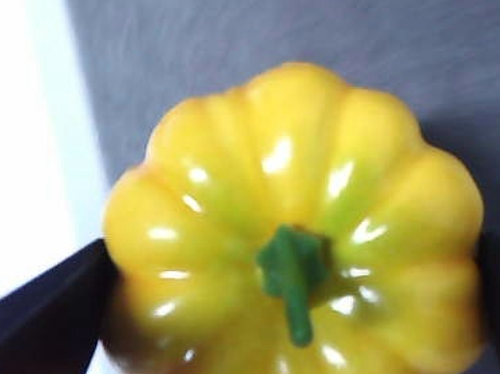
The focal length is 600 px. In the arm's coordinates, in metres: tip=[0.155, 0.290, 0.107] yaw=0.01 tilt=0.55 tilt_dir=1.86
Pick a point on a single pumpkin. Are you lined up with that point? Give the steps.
Single pumpkin: at (296, 262)
Spot straight below the gripper: (297, 257)
Error right in the image ≈ 0.003 m
Error up in the image ≈ 0.001 m
Image right, in the arm's axes = (cos(yaw), sin(yaw)) = (cos(0.01), sin(0.01)) = (1.000, 0.010)
Image up, in the arm's axes = (-sin(yaw), cos(yaw)) = (-0.010, 1.000)
Move = error right * image right + error up * image up = 0.003 * (1.000, 0.010) + 0.001 * (-0.010, 1.000) = (0.003, 0.001) m
Goal = tip + move = (0.155, 0.290) + (0.003, 0.001) = (0.158, 0.291) m
Length of the move = sqrt(0.003^2 + 0.001^2) = 0.003 m
Lined up (within 0.02 m)? 0.003 < 0.02, so yes
